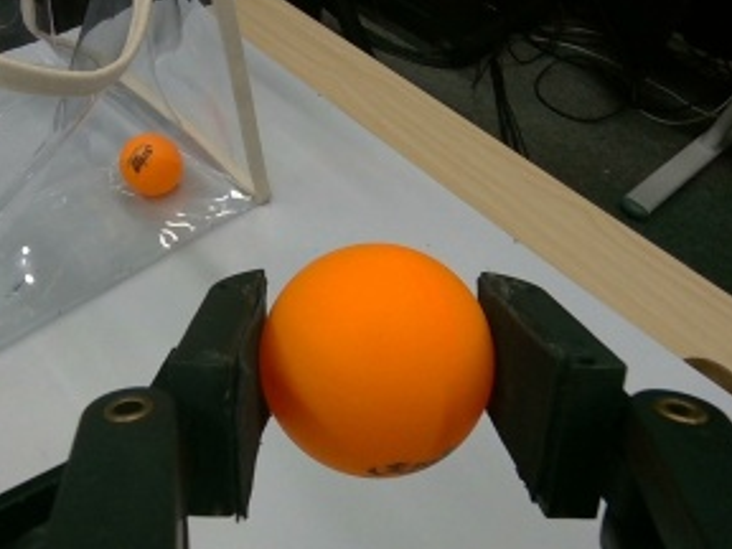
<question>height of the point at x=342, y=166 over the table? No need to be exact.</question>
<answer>It's 0.00 m up.</answer>
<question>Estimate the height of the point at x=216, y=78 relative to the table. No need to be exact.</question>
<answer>It's 0.08 m up.</answer>
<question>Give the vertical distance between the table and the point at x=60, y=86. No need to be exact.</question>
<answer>Its height is 0.16 m.</answer>
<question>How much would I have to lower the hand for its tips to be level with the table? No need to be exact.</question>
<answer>The drop is 0.18 m.</answer>
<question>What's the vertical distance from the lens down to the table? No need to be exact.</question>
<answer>The camera is at 0.27 m.</answer>
